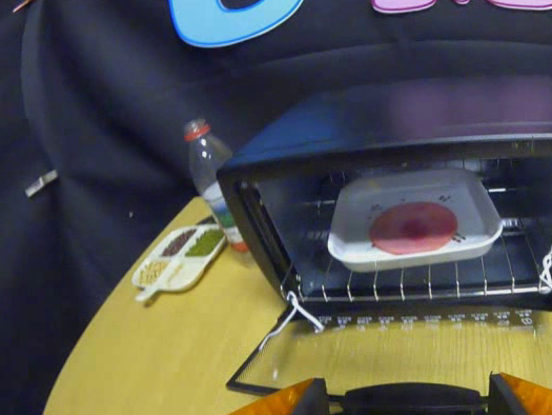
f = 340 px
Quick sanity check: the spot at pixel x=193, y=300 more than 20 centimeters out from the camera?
yes
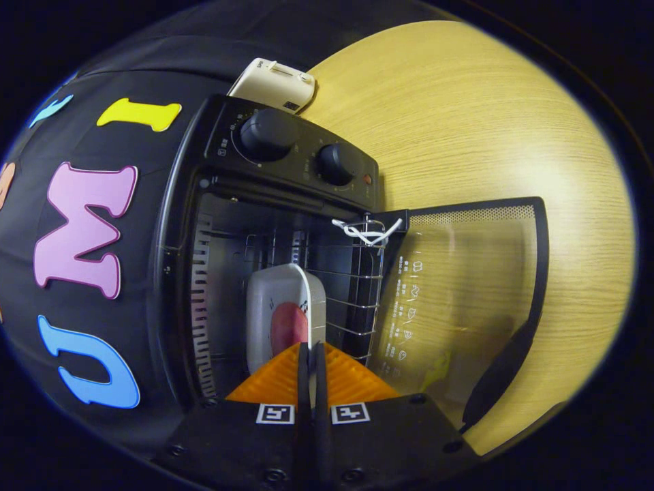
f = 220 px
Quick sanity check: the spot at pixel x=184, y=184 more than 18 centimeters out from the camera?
no
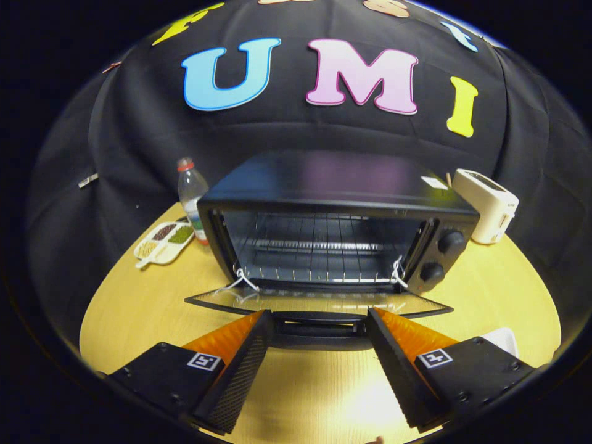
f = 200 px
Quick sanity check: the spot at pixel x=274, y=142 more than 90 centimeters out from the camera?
no
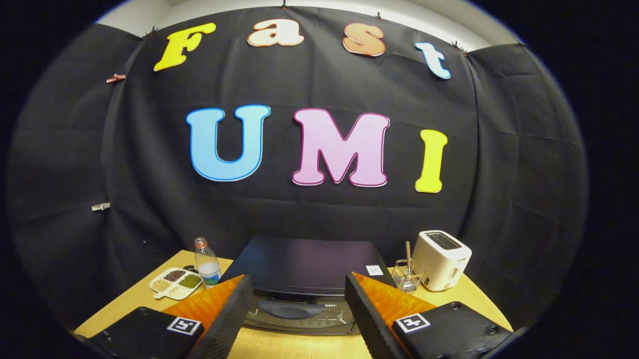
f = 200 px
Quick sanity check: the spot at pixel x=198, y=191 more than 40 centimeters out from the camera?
yes
